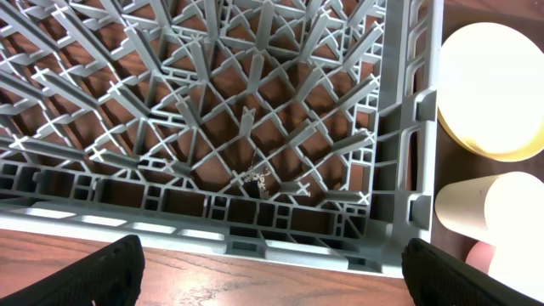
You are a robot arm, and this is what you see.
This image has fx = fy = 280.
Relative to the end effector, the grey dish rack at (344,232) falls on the right.
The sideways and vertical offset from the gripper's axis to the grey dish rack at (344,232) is 7.9 cm right and 14.1 cm down.
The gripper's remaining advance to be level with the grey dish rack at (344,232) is 16.6 cm.
